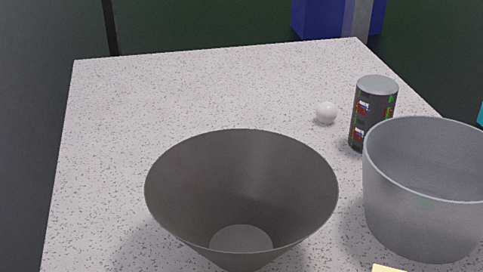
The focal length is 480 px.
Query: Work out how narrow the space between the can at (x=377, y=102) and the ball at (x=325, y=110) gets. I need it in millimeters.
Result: 45 mm.
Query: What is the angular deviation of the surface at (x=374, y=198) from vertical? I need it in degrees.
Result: 9 degrees.
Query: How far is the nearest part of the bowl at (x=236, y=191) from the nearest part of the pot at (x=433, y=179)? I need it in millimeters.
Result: 47 mm.
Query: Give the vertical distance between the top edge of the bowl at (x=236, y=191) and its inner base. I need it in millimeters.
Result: 111 mm.
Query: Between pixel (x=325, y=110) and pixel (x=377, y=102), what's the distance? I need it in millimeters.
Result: 133 mm.
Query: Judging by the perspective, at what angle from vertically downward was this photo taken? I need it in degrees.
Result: 56 degrees.
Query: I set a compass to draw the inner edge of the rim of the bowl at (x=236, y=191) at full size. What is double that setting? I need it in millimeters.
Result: 226 mm.
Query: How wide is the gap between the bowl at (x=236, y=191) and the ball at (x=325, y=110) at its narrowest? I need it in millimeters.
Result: 236 mm.
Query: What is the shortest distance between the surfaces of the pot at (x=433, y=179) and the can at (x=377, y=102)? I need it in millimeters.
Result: 66 mm.
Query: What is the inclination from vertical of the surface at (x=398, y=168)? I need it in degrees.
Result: 12 degrees.
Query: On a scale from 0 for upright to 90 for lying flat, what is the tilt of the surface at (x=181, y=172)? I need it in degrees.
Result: 32 degrees.
